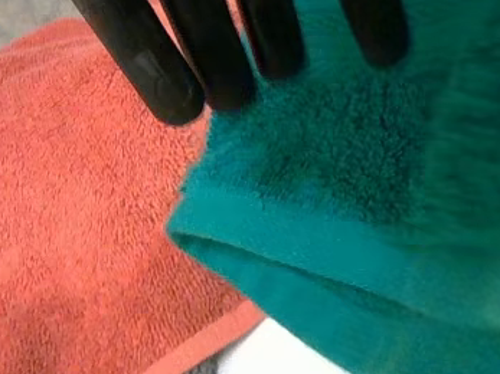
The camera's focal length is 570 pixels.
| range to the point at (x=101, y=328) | 23.4 cm |
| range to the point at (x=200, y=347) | 21.1 cm |
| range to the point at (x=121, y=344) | 22.7 cm |
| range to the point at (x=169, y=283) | 22.6 cm |
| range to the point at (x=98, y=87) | 25.8 cm |
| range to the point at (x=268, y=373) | 19.1 cm |
